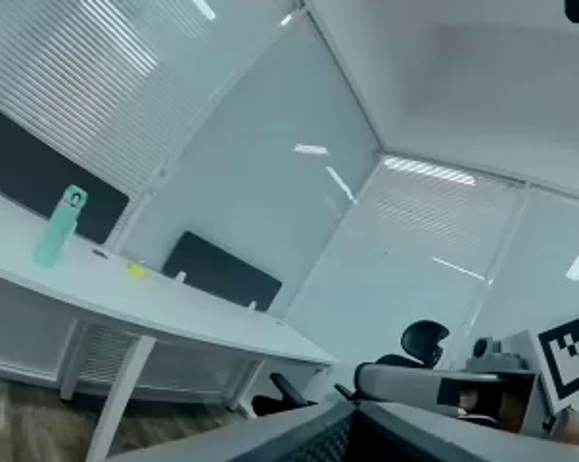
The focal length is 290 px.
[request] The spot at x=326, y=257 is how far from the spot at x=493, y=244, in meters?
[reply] 1.16 meters
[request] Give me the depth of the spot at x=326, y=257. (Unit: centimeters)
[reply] 213 centimeters
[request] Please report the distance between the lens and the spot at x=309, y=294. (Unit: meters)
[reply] 2.07 meters
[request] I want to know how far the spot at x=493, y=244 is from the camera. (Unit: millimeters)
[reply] 1461 millimeters
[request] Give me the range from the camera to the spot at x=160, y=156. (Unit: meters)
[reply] 1.30 meters
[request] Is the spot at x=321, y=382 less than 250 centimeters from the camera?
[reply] Yes
